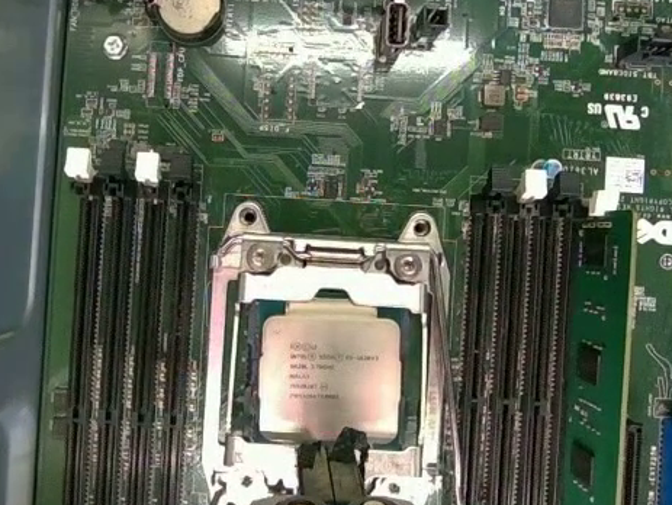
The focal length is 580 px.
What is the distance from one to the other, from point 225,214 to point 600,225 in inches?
4.49

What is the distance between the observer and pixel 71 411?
7.00 inches

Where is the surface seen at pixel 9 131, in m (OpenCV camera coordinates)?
(-0.090, -0.034, 0.151)

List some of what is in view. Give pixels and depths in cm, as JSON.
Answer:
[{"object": "green motherboard", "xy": [311, 92], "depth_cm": 18.5}, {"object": "cpu", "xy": [330, 376], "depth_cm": 17.9}, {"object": "green memory stick", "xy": [587, 398], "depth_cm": 17.8}]

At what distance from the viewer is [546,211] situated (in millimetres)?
185

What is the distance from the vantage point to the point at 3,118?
0.484 ft

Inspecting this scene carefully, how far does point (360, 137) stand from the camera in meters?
0.187

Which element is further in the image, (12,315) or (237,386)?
(237,386)

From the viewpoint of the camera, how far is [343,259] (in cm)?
18.2

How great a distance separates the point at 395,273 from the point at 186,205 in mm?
69

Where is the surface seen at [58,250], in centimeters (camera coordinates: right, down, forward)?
(-8.8, -0.1, 17.7)

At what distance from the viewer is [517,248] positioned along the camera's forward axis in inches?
7.42

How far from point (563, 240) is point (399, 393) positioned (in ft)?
0.235

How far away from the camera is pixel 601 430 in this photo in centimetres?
17.0

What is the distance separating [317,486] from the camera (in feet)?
0.437

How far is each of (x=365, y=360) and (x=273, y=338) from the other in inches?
1.14

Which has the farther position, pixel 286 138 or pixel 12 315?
pixel 286 138
